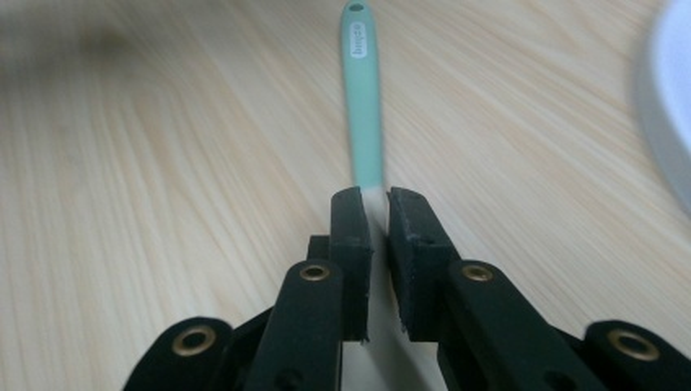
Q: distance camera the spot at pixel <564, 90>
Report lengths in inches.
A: 5.5 inches
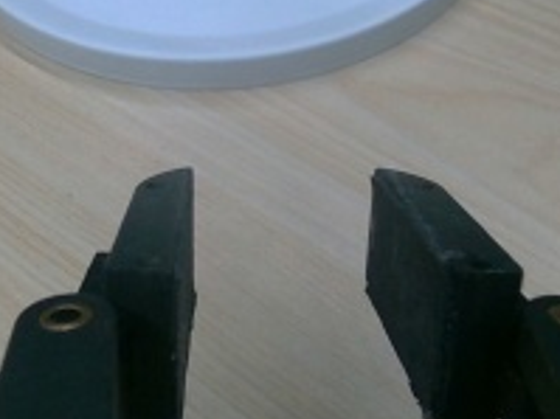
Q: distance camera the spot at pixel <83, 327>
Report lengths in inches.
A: 2.6 inches
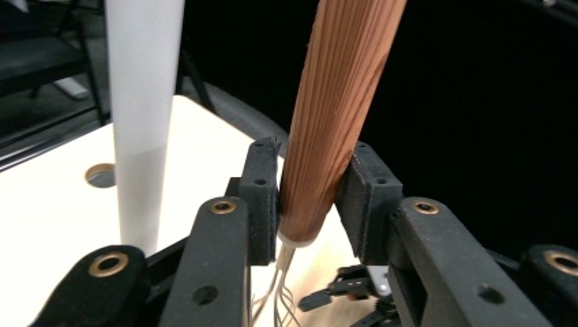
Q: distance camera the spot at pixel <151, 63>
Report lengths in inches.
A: 3.5 inches
